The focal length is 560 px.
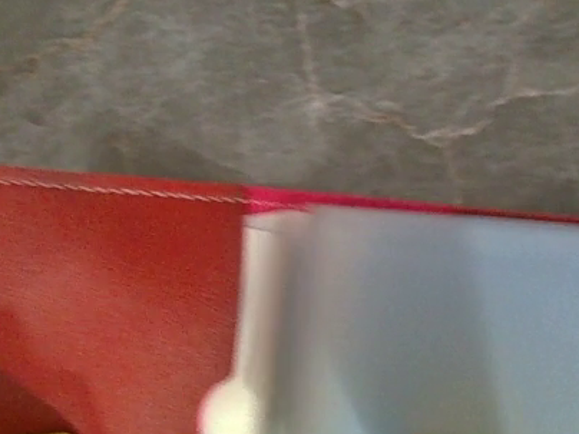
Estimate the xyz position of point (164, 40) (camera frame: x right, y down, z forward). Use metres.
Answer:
(-0.029, -0.041, 0.132)

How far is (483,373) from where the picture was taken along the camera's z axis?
0.089 meters

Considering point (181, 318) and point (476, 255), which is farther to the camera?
point (181, 318)

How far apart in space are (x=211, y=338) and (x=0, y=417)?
0.052 m

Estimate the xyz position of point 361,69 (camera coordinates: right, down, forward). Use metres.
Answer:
(0.014, -0.028, 0.110)

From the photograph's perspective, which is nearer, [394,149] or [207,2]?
[394,149]

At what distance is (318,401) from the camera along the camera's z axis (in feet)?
0.324

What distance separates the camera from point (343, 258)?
98 mm

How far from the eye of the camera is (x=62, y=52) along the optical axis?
14.7 cm

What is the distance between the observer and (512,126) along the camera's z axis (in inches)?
3.84

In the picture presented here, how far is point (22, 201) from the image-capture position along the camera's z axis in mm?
119

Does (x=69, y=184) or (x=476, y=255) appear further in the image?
(x=69, y=184)

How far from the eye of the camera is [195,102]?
0.128 m

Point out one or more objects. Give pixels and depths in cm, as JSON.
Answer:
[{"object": "card holder", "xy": [96, 304], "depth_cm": 12.0}, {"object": "credit cards", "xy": [498, 347], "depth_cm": 8.9}]

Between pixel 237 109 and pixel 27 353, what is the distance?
0.070m

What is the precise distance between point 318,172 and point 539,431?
61mm

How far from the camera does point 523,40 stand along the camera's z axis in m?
0.097

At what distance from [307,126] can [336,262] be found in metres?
0.031
